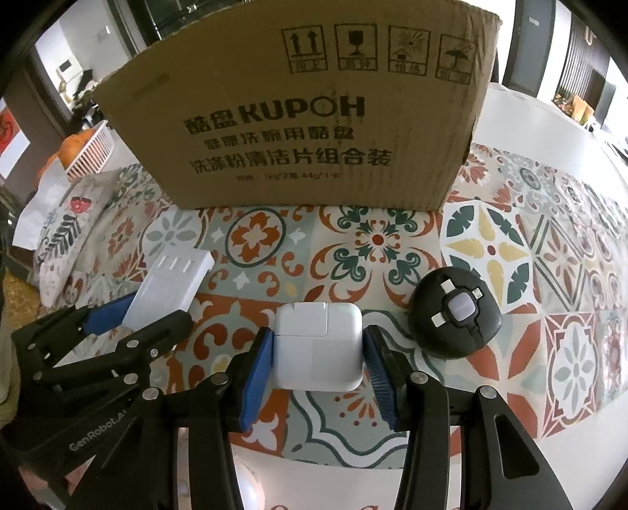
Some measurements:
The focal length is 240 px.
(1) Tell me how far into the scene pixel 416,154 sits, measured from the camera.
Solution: 119 mm
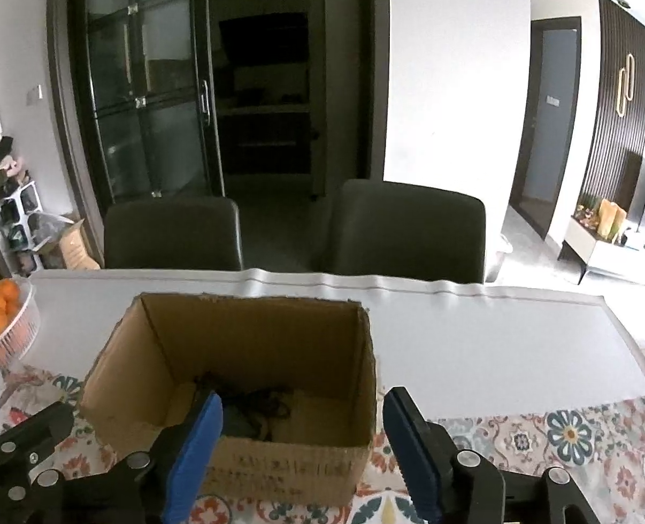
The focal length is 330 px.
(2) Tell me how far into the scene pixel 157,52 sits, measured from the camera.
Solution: 1152 mm
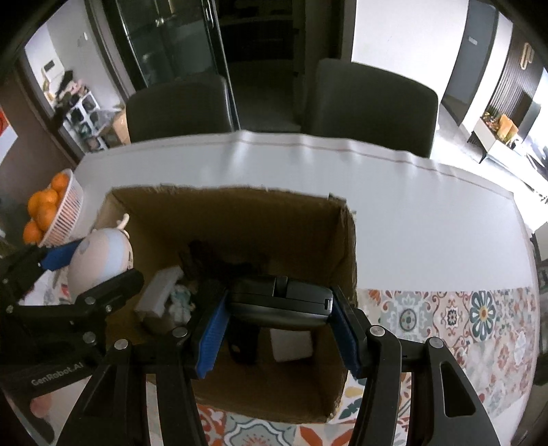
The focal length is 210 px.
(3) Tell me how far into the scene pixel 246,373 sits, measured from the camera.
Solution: 170 mm
